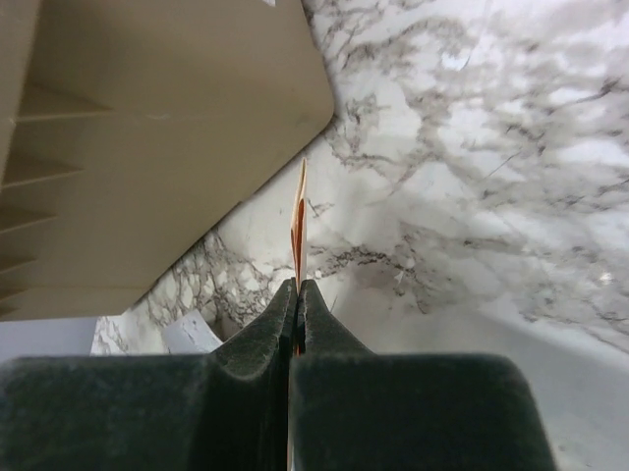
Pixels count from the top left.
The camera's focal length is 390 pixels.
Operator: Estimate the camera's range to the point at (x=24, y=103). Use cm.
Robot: 15.5 centimetres
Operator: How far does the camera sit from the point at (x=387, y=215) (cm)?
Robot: 20.3 centimetres
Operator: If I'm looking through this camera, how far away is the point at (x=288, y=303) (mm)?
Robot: 116 millimetres
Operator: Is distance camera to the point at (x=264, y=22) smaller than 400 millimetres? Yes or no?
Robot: yes
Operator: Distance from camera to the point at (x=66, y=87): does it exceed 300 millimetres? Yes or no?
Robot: no
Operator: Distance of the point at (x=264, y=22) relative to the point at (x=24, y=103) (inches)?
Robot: 4.8 inches
